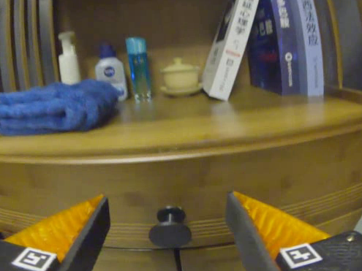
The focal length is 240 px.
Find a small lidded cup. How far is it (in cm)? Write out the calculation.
Pixel: (180, 75)
Endpoints: (162, 77), (199, 77)
Size in the image = 199 - 162 = 37 px
Real size: about 6.9 cm
Depth = focal length * real size / size in the image = 240 * 6.9 / 37 = 44.8 cm
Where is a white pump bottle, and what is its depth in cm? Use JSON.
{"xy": [68, 59], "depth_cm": 47.6}
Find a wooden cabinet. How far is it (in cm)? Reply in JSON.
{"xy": [171, 177], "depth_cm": 20.9}
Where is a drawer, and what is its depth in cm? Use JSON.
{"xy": [280, 185], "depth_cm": 20.9}
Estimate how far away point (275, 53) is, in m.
0.365
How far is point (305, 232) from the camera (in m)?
0.086
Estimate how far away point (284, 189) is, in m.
0.210
